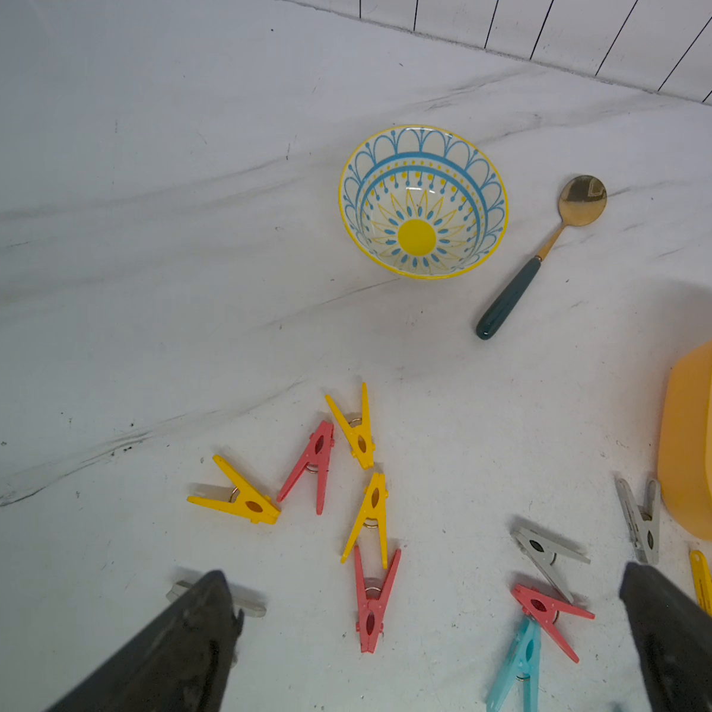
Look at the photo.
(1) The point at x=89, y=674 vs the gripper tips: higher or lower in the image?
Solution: The point at x=89, y=674 is lower in the image.
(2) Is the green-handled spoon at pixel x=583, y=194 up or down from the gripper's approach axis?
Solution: Up.
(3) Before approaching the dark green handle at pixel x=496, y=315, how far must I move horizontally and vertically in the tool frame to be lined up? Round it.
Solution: Right by 6 centimeters and down by 3 centimeters.
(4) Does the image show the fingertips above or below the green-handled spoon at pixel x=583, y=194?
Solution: In the image, the fingertips are below the green-handled spoon at pixel x=583, y=194.
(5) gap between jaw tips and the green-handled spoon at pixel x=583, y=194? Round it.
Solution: 35 centimeters.
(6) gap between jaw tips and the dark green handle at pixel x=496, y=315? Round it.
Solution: 24 centimeters.
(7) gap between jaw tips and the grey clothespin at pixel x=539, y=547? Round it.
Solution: 21 centimeters.
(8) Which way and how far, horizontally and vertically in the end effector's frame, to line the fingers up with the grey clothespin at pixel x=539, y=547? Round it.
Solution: Right by 9 centimeters and down by 15 centimeters.
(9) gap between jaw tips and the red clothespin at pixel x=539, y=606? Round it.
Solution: 22 centimeters.
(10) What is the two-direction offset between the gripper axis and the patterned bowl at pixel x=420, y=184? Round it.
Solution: Right by 1 centimeter and up by 6 centimeters.
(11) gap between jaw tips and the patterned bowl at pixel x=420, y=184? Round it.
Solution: 29 centimeters.
